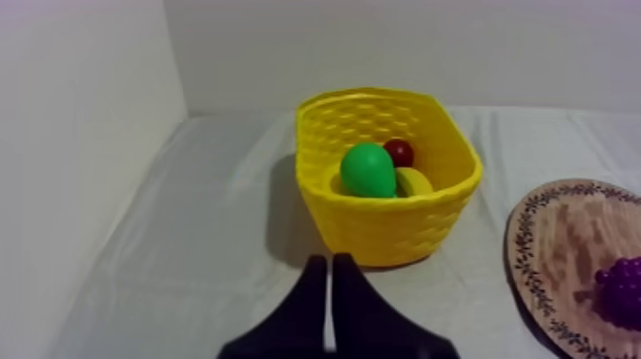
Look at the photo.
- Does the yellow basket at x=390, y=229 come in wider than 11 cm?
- Yes
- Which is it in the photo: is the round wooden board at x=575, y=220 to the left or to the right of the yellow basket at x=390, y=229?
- Right
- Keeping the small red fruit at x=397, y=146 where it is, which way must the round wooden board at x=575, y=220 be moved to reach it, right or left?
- Left
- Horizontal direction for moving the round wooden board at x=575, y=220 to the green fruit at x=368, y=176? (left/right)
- Left
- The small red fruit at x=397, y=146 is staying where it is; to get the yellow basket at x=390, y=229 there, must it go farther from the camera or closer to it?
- Farther
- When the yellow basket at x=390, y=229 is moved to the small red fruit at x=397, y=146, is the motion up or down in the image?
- Up
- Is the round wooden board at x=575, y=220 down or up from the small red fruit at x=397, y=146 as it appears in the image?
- Down
